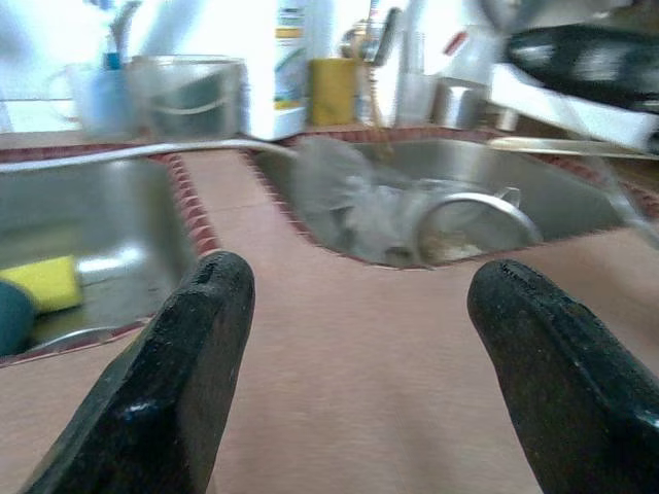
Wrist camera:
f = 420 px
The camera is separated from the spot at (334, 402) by 0.188 metres.
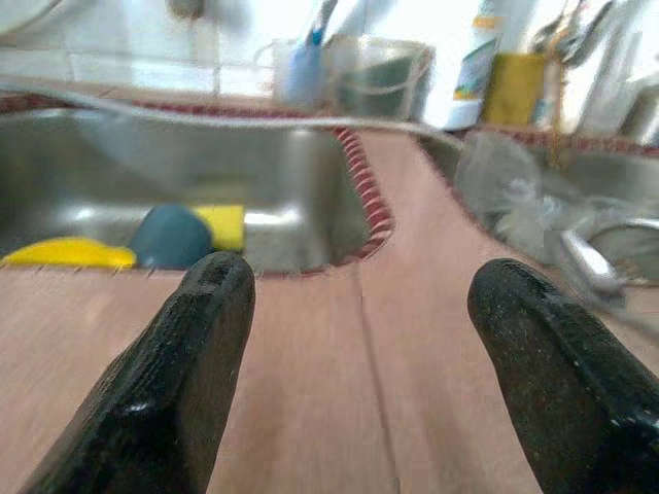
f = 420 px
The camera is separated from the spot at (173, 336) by 0.067 metres.
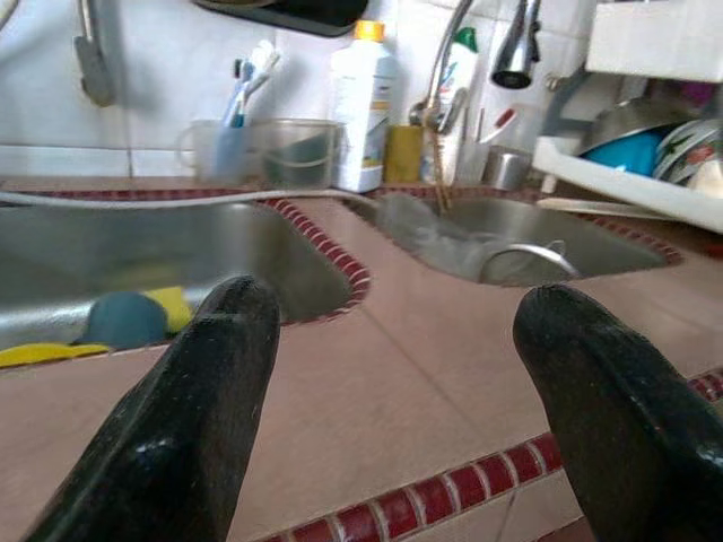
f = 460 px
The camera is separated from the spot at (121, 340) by 0.443 metres.
